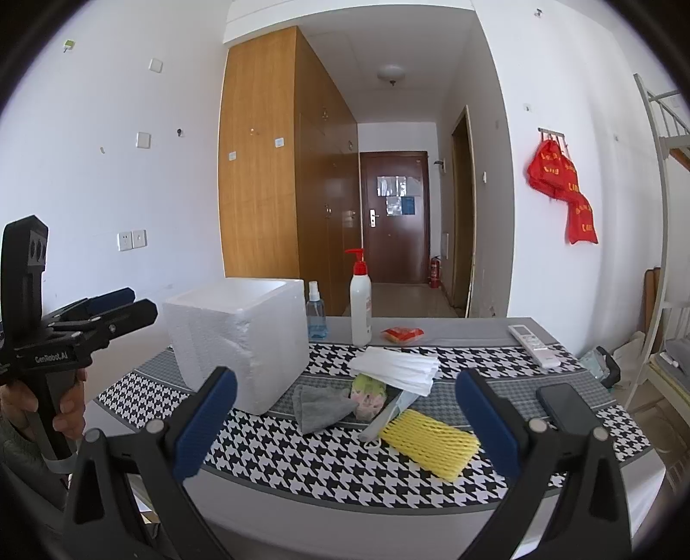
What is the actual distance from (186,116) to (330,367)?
1698 mm

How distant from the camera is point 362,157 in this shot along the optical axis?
368.4 centimetres

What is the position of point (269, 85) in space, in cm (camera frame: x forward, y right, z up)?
(131.8, -51.2, 140.8)

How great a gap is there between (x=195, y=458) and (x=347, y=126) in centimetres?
355.9

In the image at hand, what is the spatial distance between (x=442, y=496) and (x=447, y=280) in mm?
3309

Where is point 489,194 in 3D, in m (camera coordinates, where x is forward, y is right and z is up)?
(1.547, 1.002, 0.689)

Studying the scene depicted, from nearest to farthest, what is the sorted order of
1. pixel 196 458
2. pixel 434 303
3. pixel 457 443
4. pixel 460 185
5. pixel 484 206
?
pixel 196 458 → pixel 457 443 → pixel 484 206 → pixel 460 185 → pixel 434 303

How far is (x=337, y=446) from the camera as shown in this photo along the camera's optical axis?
0.29m

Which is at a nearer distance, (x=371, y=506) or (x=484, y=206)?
(x=371, y=506)

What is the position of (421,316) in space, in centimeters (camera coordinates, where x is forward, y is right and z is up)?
(271.0, 79.8, -24.6)

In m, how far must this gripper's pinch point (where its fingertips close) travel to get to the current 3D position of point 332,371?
0.35

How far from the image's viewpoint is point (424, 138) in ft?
11.15

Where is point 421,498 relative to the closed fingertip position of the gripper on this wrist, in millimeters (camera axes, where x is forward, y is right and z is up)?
(70, 76, -172)

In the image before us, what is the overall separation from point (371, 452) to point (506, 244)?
4.875ft

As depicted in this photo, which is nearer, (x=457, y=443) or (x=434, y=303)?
(x=457, y=443)

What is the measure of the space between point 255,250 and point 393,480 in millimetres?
1653

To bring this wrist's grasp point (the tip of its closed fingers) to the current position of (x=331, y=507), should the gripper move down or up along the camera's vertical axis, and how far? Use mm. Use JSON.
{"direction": "down", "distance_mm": 177}

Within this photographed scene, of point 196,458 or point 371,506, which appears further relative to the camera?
point 371,506

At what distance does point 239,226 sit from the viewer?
5.392 ft

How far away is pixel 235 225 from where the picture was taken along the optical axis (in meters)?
1.65

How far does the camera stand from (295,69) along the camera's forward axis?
50.02 inches

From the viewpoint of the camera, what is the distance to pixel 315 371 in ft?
1.51

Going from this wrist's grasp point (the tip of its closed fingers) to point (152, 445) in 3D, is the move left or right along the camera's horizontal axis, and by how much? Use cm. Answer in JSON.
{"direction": "left", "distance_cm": 5.9}

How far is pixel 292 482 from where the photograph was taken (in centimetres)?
22.9

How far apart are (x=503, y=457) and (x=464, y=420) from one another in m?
0.30

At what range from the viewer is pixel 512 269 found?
1.26m

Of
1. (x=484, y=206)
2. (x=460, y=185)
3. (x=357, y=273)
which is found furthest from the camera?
(x=460, y=185)
